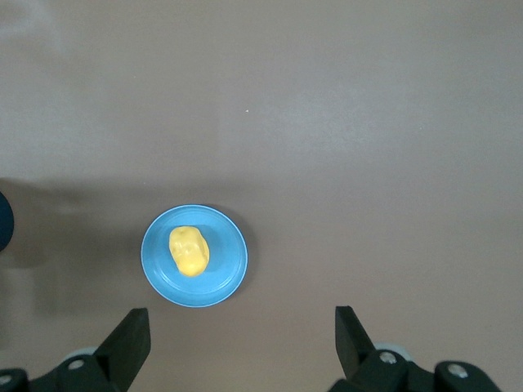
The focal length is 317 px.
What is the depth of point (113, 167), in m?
0.58
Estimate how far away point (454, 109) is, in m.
0.56
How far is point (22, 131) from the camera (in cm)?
57.6
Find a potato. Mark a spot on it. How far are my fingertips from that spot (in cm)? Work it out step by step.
Where the fingertips would meet: at (242, 312), depth ≈ 16.4 cm
Potato: at (190, 251), depth ≈ 54.7 cm
Ahead = object depth − fingertip depth = 54.7 − 16.4 = 38.3 cm
Right of the fingertips ≈ -11.6 cm
Down from the fingertips ≈ 3.3 cm
Total distance = √(ahead² + right² + down²) = √(38.3² + (-11.6)² + 3.3²) = 40.2 cm
